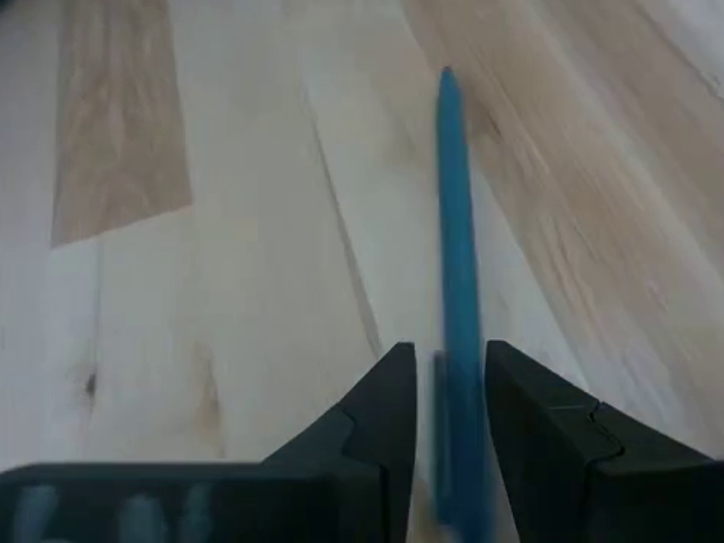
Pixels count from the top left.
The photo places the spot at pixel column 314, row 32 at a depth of 189 mm.
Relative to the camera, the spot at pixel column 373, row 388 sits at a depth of 80 mm.
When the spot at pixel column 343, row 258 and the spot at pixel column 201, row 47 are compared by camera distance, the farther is the spot at pixel column 201, row 47.
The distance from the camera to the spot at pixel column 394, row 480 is 68 mm.
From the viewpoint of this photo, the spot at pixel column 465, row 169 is 144 mm away.
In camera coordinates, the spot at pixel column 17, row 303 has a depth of 153 mm.
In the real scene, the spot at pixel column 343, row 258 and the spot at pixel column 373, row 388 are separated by 65 mm, point to point.
